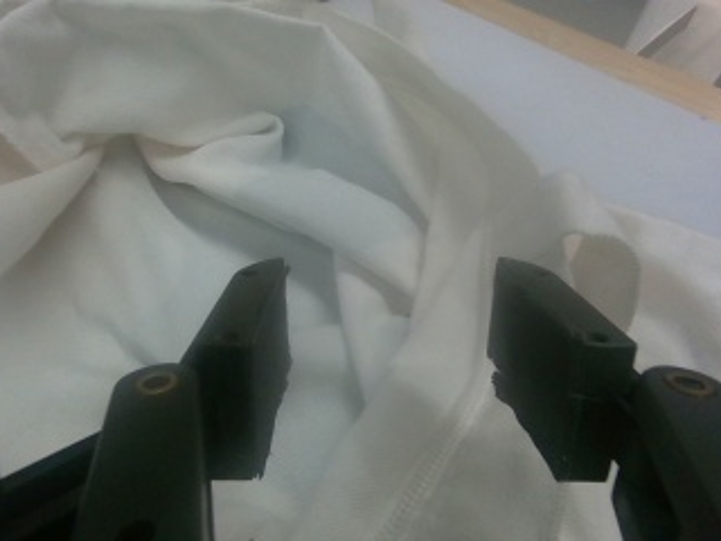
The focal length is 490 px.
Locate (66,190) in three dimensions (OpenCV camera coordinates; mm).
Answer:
(-117, -32, 191)

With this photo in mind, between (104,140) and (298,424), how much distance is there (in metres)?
0.159

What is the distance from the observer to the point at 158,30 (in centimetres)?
19.8

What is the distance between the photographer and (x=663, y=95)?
0.384m

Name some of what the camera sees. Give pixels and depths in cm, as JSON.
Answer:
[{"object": "white cloth", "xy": [95, 226], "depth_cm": 20.6}]

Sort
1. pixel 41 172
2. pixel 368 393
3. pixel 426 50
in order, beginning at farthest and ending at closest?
pixel 426 50 → pixel 41 172 → pixel 368 393

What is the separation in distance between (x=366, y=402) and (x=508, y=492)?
0.064 meters

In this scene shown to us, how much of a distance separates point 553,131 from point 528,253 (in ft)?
0.632

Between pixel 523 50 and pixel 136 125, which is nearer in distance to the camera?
pixel 136 125

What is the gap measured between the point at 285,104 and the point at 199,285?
0.097 metres

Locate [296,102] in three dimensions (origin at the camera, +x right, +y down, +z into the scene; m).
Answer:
(-0.031, -0.080, 0.232)

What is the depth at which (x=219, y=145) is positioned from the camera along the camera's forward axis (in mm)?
225

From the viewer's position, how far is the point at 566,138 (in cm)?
29.9

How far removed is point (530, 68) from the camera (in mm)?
352

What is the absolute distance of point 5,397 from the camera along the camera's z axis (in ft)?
0.549

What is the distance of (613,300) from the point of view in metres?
0.121

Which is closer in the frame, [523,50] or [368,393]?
[368,393]

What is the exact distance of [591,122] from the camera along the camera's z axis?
313mm
